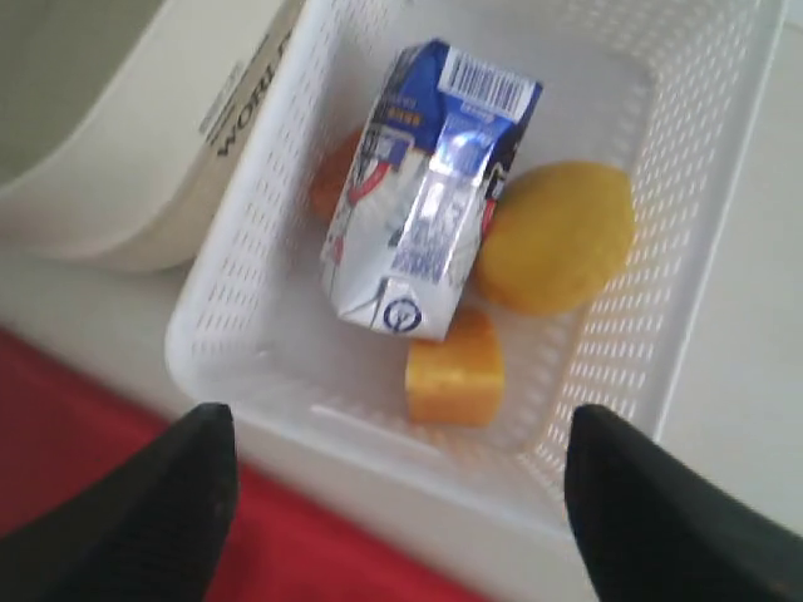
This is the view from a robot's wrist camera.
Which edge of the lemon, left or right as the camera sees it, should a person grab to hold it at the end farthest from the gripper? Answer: right
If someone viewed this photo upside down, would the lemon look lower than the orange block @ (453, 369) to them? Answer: yes
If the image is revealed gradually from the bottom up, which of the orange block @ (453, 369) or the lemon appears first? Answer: the orange block
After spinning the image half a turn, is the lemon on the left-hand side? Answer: yes
